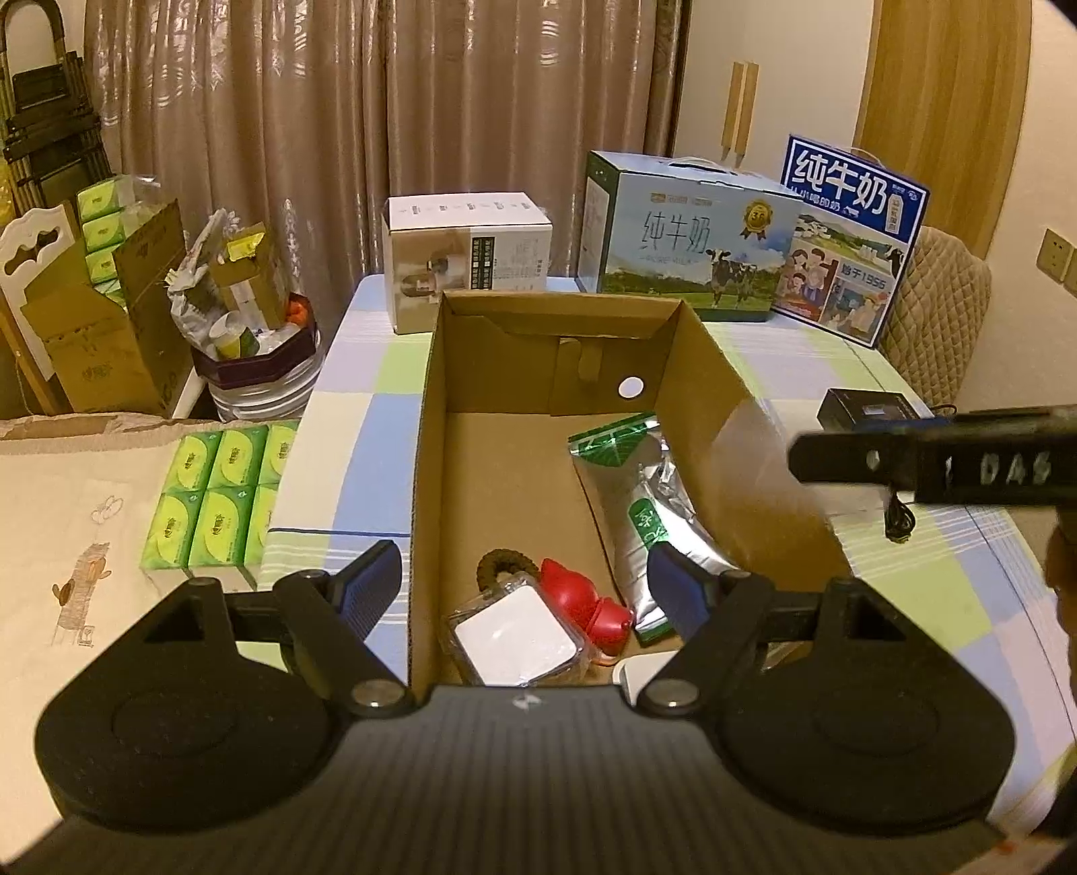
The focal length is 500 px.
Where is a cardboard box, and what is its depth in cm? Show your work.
Location: (439, 241)
Endpoints: (384, 266), (548, 256)
Size in pixels = √((548 - 384)² + (266 - 256)²) = 164 px
Physical size ≈ 18.3 cm
Depth = focal length · physical size / size in pixels = 500 · 18.3 / 164 = 55.8 cm
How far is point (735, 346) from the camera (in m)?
0.61
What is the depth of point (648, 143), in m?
1.30
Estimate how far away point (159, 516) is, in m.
0.55
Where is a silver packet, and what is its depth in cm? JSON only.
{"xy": [626, 466], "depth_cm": 38.1}
